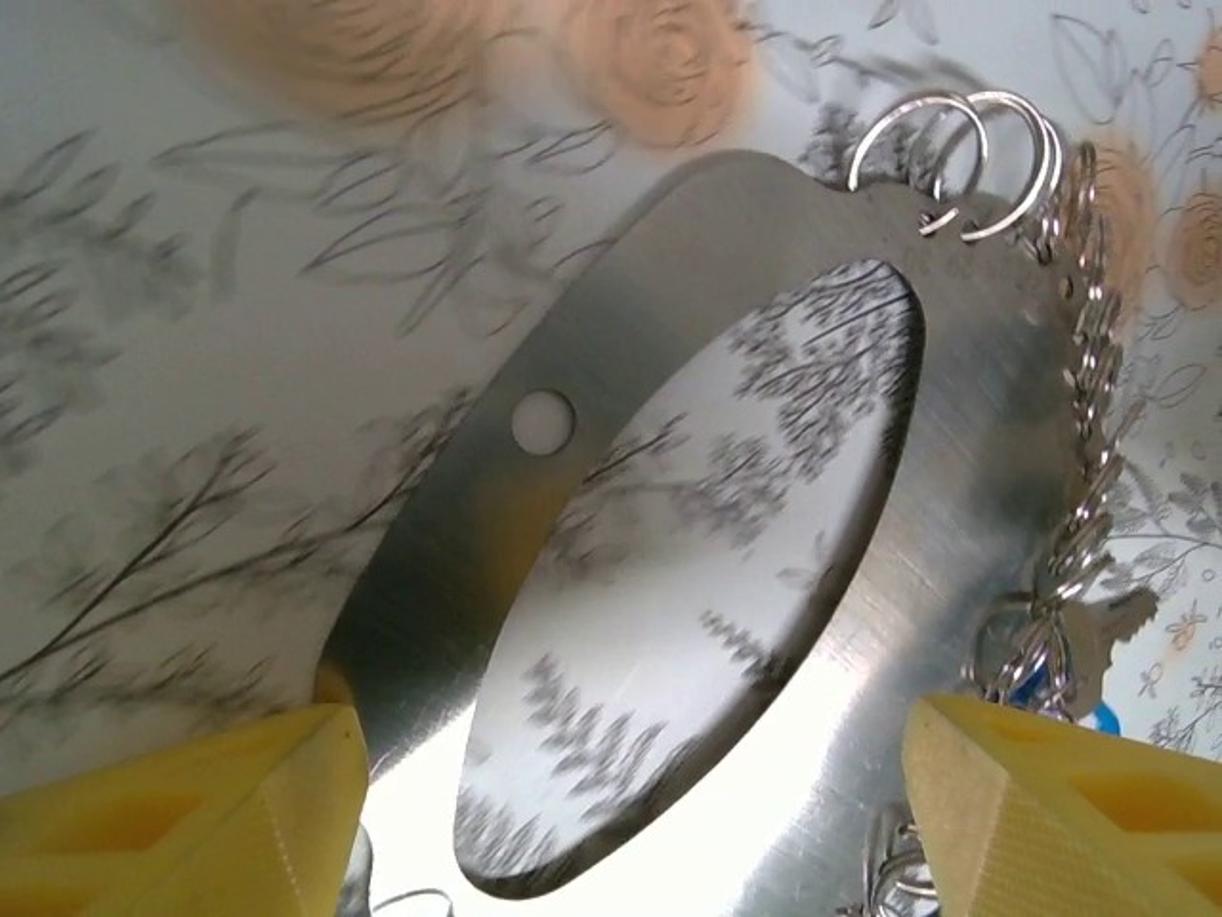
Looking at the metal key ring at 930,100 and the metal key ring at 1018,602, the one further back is the metal key ring at 1018,602.
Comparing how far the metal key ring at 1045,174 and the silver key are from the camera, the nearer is the metal key ring.
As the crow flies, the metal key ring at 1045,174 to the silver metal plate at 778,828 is 13.2 centimetres.
